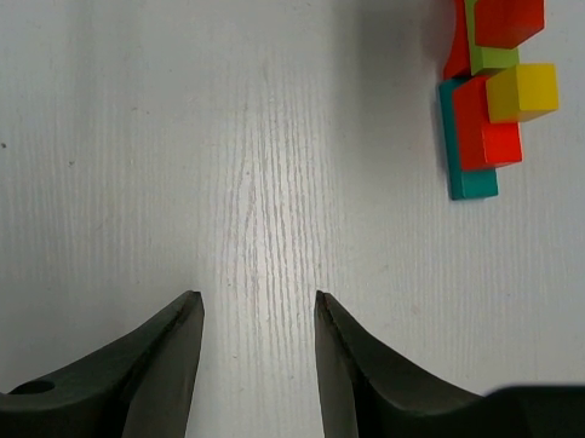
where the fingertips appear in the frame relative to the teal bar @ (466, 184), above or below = Below.
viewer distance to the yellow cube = 243 millimeters.
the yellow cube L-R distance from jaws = Right by 131 millimeters.
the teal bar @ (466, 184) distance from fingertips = 195 millimeters.
